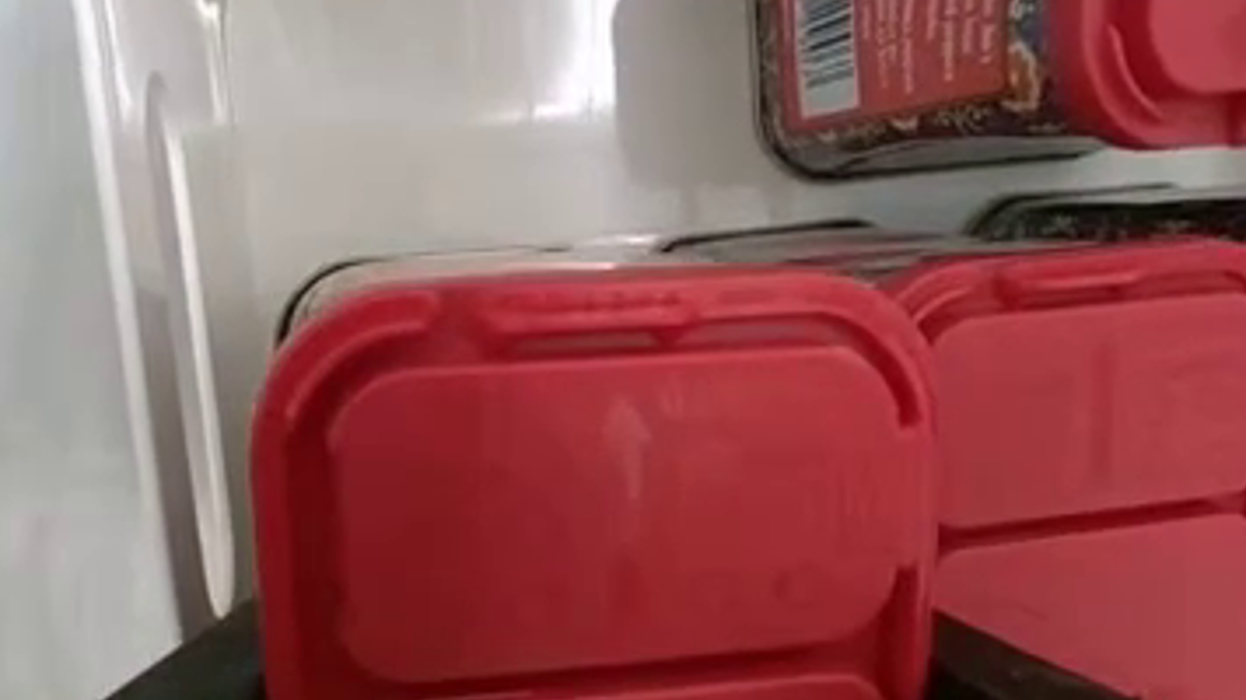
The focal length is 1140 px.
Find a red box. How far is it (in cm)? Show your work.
Pixel: (589, 467)
Edge pixels: (267, 656), (925, 656)
Span in the image = 925 - 267 = 658 px
Real span: about 4.5 cm
Distance = focal length * real span / span in the image = 1140 * 4.5 / 658 = 7.8 cm
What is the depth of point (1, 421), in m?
0.175
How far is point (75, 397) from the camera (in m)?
0.176
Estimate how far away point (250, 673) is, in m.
0.081
